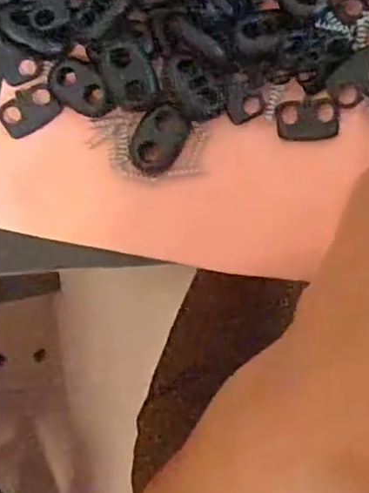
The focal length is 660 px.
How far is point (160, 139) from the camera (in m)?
0.196
